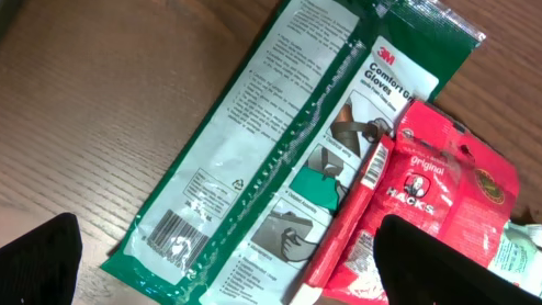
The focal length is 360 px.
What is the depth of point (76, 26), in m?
0.262
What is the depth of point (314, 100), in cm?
25.8
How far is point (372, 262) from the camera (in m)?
0.258
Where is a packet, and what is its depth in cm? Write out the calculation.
Position in the image: (448, 189)
Endpoints: (372, 199), (495, 254)
Apparent size = √((495 - 372)² + (254 - 199)²) = 135 px
True size ≈ 9.5 cm
Depth = focal length · true size / apparent size = 360 · 9.5 / 135 = 25.3 cm
